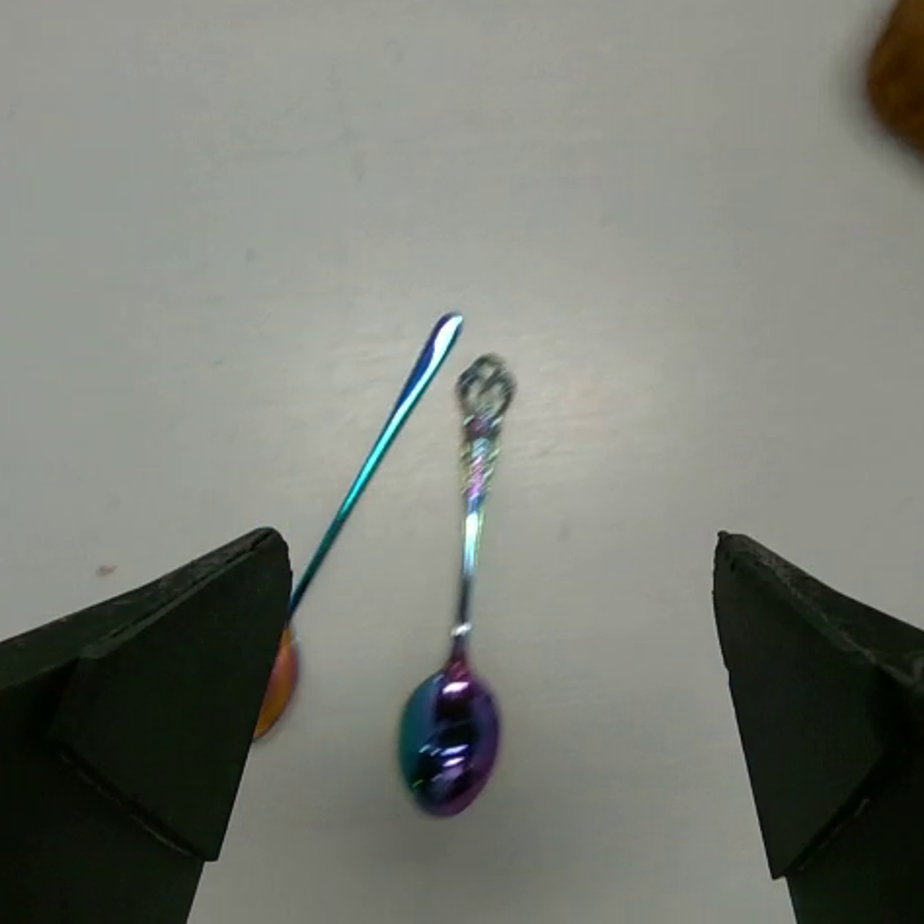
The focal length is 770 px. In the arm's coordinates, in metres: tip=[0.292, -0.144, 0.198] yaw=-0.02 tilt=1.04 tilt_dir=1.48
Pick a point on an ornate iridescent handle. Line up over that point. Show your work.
Ornate iridescent handle: at (486, 386)
Spot straight below the gripper: (462, 566)
Offset right in the image ≈ 0.009 m
Offset up in the image ≈ 0.081 m
Image right, in the arm's axes = (cos(yaw), sin(yaw)) = (cos(-0.02), sin(-0.02)) = (1.000, -0.020)
Image up, in the arm's axes = (-sin(yaw), cos(yaw)) = (0.020, 1.000)
Move = offset right × image right + offset up × image up = 0.009 × (1.000, -0.020) + 0.081 × (0.020, 1.000) = (0.011, 0.081) m
Target = tip + move = (0.292, -0.144) + (0.011, 0.081) = (0.303, -0.063) m
Length of the move = √(0.011² + 0.081²) = 0.082 m
Lined up to begin with (within 0.02 m)? 0.082 ≥ 0.02, so no
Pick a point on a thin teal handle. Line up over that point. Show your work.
Thin teal handle: at (447, 330)
Spot straight below the gripper: (462, 566)
Offset right in the image ≈ -0.009 m
Offset up in the image ≈ 0.108 m
Image right, in the arm's axes = (cos(yaw), sin(yaw)) = (cos(-0.02), sin(-0.02)) = (1.000, -0.020)
Image up, in the arm's axes = (-sin(yaw), cos(yaw)) = (0.020, 1.000)
Move = offset right × image right + offset up × image up = -0.009 × (1.000, -0.020) + 0.108 × (0.020, 1.000) = (-0.007, 0.108) m
Target = tip + move = (0.292, -0.144) + (-0.007, 0.108) = (0.285, -0.036) m
Length of the move = √((-0.007)² + 0.108²) = 0.108 m
Lined up to begin with (within 0.02 m)? 0.108 ≥ 0.02, so no
